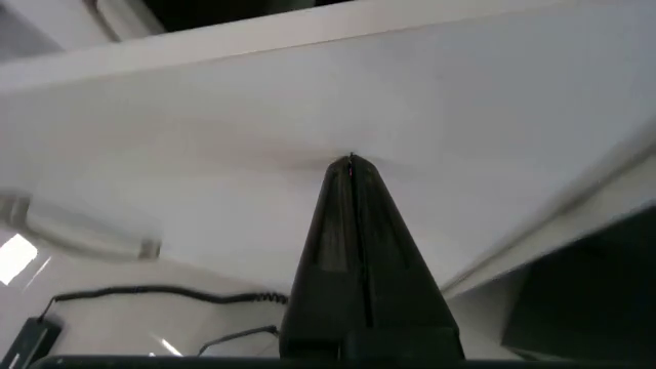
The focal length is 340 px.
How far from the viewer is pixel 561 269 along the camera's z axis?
0.724 m

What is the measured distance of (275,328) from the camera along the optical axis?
0.900 metres

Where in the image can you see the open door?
(205, 113)
